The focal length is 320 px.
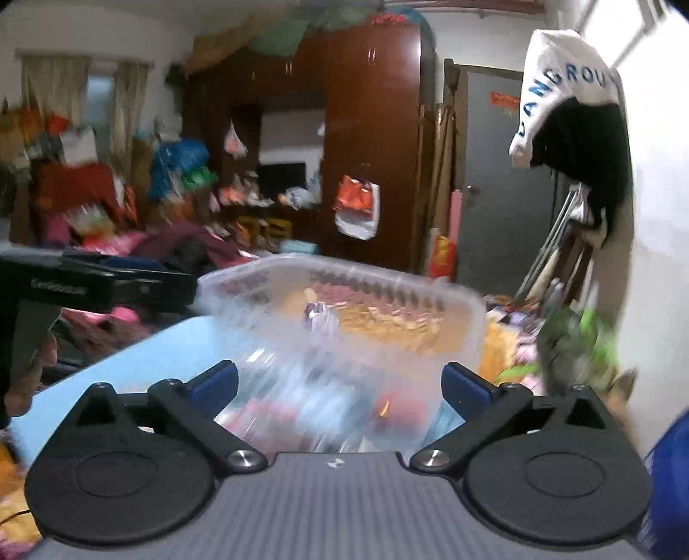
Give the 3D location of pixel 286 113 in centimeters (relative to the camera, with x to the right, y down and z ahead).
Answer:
(-57.7, -176.0, 284.4)

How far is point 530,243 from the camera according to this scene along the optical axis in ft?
7.09

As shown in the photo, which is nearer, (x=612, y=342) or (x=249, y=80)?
(x=612, y=342)

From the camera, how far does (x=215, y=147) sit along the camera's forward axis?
280.3cm

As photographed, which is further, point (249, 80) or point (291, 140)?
point (291, 140)

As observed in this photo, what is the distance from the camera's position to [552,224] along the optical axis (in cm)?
205.6

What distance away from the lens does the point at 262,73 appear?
235.7 centimetres

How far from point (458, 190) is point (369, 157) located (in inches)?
29.70

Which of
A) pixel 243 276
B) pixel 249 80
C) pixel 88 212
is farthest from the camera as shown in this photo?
pixel 249 80

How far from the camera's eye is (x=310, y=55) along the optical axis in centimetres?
213.4

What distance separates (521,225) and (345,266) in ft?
7.39

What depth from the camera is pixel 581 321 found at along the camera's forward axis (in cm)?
53.2

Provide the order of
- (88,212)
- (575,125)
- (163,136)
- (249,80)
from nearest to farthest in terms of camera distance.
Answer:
1. (575,125)
2. (88,212)
3. (249,80)
4. (163,136)

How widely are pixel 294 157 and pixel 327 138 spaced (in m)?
0.72

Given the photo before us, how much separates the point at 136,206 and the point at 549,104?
3.63 meters

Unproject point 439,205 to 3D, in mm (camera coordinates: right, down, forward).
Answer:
(747, -654, 2390)

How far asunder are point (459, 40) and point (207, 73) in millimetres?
2493

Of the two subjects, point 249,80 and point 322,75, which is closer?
point 322,75

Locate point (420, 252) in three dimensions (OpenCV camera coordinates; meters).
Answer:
(0.591, -0.283, 2.425)

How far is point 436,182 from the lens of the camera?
92.60 inches

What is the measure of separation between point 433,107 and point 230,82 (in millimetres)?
1936

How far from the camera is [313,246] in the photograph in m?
2.54

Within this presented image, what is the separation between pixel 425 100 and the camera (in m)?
2.04
